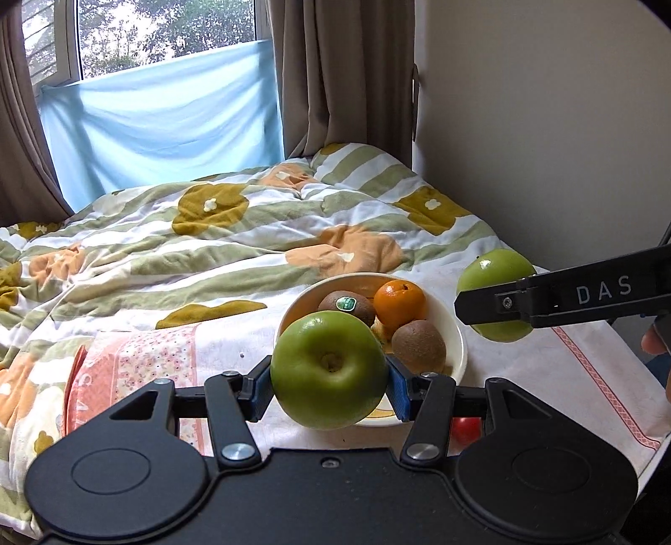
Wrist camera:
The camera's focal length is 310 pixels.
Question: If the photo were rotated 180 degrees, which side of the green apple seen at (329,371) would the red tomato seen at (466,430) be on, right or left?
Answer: left

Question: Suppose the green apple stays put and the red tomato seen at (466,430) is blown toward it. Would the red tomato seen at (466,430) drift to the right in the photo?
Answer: no

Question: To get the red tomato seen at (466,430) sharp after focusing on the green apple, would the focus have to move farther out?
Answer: yes

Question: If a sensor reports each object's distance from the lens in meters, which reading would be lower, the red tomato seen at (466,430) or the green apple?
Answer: the green apple

